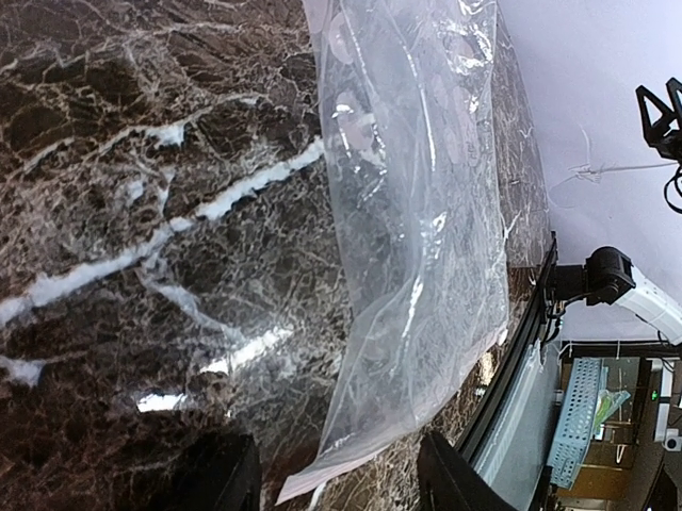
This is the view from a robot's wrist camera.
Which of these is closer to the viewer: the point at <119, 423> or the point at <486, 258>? point at <119, 423>
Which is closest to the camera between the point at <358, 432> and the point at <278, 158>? point at <278, 158>
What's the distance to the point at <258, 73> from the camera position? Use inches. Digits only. 4.5
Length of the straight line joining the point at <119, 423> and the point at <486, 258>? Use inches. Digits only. 11.0
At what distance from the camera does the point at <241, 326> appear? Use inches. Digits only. 4.2
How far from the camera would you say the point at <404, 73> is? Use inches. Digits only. 7.6
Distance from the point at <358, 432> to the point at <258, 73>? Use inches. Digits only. 5.8
